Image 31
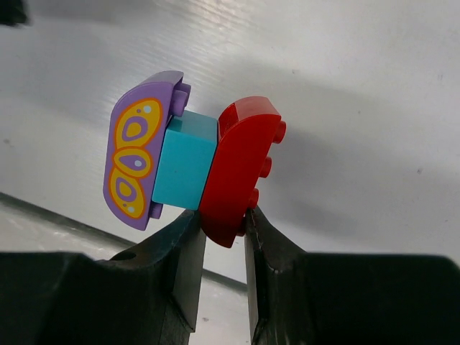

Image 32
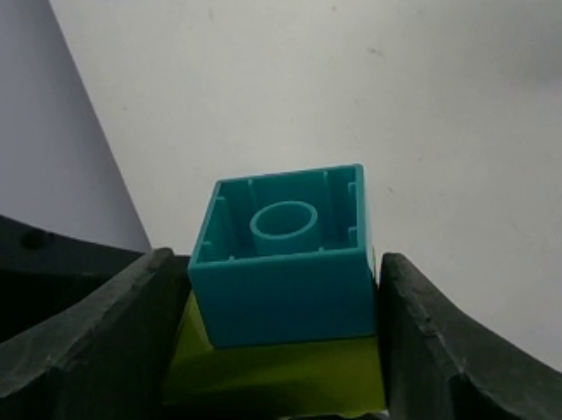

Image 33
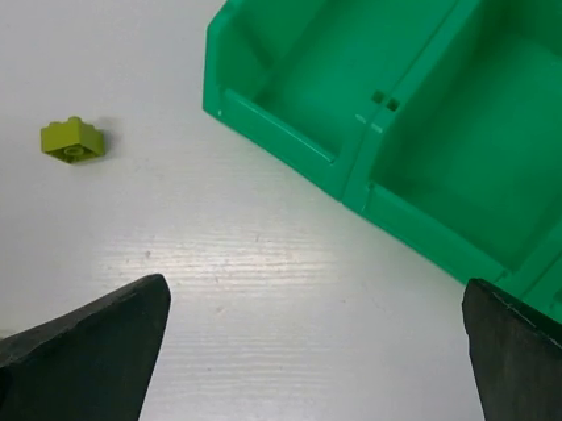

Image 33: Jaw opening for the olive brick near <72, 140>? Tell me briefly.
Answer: The true width of the olive brick near <72, 140> is 45 mm.
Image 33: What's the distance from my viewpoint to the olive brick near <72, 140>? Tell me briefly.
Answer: The distance between the lens and the olive brick near <72, 140> is 372 mm.
